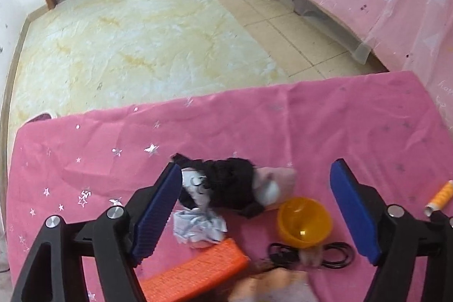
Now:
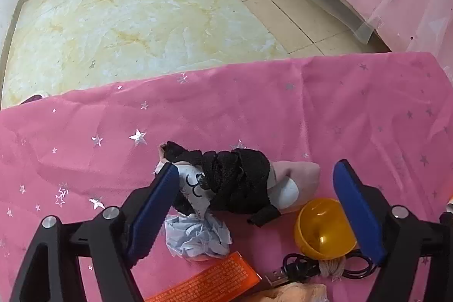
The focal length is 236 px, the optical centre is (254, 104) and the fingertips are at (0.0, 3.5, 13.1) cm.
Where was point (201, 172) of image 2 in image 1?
[203, 176]
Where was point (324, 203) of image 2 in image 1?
[300, 201]
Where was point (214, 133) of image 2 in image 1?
[213, 146]
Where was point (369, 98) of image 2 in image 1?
[347, 115]
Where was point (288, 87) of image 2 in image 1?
[275, 108]
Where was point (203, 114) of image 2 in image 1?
[205, 131]
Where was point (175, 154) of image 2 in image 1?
[182, 162]
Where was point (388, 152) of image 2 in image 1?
[365, 161]
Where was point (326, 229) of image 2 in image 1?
[307, 223]
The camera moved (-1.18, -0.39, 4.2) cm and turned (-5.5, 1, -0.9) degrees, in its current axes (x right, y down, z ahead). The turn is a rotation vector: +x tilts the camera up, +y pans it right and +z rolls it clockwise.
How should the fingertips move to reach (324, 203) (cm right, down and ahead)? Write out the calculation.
In image 1: (300, 201)
Lens distortion: too large to triangulate
Estimated depth ≈ 14.1 cm
Right of the camera ≈ 4.6 cm
Down from the camera ≈ 6.5 cm
From the fingertips = (right, down, depth) - fingertips = (4.6, 6.5, 14.1) - (0.0, 3.5, 13.1) = (4.6, 3.0, 1.0) cm
Is that point where the fingertips would close? no
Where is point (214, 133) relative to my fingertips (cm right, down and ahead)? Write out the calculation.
In image 1: (213, 146)
Lens distortion: too large to triangulate
Estimated depth ≈ 17.6 cm
Right of the camera = (x - centre x) * depth / focal length = (214 - 254) * 17.6 / 236 = -3.0 cm
Down from the camera = (y - centre y) * depth / focal length = (133 - 104) * 17.6 / 236 = 2.2 cm
From the fingertips = (right, down, depth) - fingertips = (-3.0, 2.2, 17.6) - (0.0, 3.5, 13.1) = (-3.0, -1.3, 4.5) cm
Is that point where the fingertips would close? no
